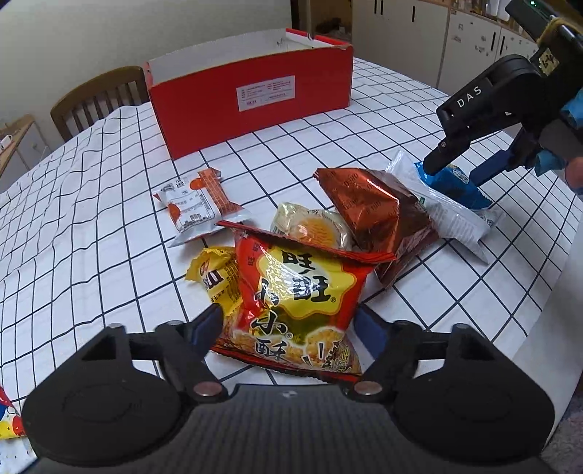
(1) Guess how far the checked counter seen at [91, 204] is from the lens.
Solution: 28.1 centimetres
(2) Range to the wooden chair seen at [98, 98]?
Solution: 79.6 centimetres
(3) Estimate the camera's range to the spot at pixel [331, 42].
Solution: 32.8 centimetres
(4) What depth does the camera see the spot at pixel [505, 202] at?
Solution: 25.1 centimetres
